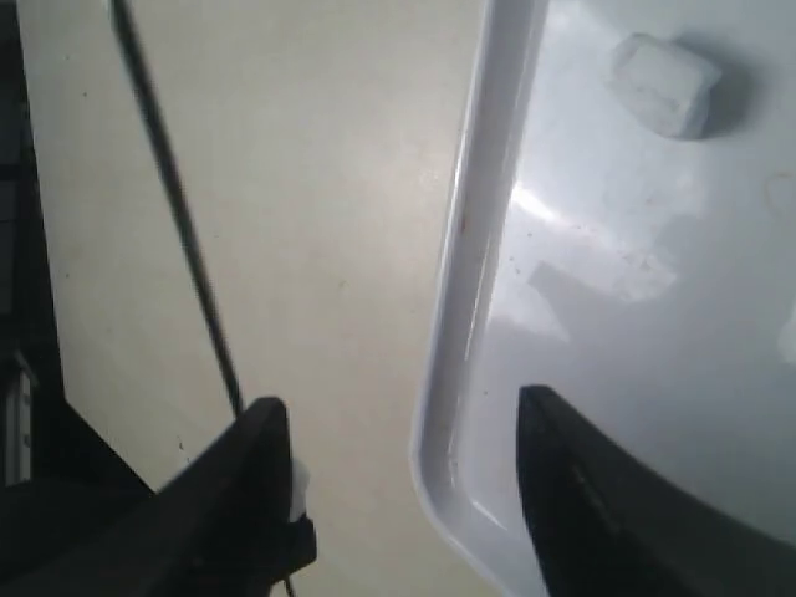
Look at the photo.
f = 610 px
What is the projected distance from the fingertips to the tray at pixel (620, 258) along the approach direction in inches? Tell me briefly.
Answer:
About 2.7in along the axis.
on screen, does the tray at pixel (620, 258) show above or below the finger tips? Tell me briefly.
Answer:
In the photo, the tray at pixel (620, 258) is above the finger tips.
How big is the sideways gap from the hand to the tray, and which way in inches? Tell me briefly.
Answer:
2.5in right, approximately.
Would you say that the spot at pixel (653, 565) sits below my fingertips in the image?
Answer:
Yes.
